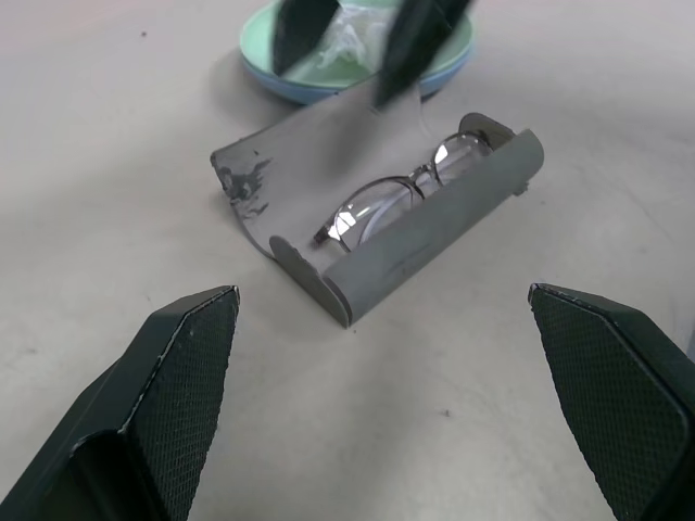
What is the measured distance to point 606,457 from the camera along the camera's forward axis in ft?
0.237

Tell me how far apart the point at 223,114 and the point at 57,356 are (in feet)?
0.675

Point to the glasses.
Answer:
(395, 195)

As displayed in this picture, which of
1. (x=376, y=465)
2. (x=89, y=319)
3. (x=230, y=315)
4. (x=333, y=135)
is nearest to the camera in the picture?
(x=230, y=315)

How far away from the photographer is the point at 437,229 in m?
0.216

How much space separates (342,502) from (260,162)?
17.5 centimetres

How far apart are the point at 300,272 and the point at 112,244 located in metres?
0.114

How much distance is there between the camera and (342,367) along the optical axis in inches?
7.25

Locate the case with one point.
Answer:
(436, 228)

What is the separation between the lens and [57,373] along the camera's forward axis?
0.186m

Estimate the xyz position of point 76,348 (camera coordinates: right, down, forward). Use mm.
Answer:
(-125, 40, 194)

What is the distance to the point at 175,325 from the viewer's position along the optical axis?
0.238 feet

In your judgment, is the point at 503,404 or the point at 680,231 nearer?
the point at 503,404

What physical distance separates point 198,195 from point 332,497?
0.616ft

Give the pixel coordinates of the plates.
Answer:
[314,85]

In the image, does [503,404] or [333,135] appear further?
[333,135]

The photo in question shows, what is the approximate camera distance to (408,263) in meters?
0.207

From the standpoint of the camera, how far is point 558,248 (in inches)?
8.81

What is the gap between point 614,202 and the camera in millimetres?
245

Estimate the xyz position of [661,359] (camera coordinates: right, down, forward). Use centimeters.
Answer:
(4.8, 1.5, 6.4)
